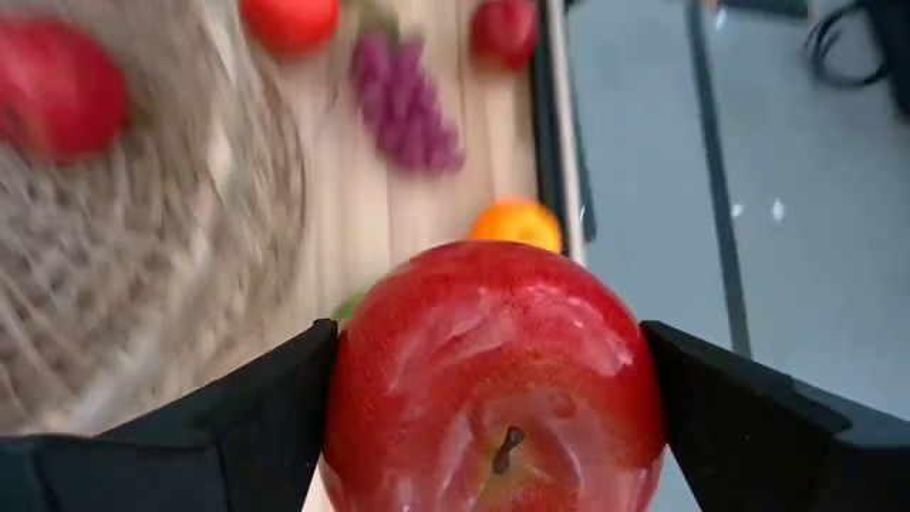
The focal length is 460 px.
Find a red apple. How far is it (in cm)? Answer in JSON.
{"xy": [498, 413], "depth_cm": 8.2}
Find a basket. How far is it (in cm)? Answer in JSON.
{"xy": [152, 232], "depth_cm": 31.3}
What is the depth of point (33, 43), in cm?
25.2
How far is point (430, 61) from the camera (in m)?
0.41
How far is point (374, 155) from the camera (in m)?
0.38
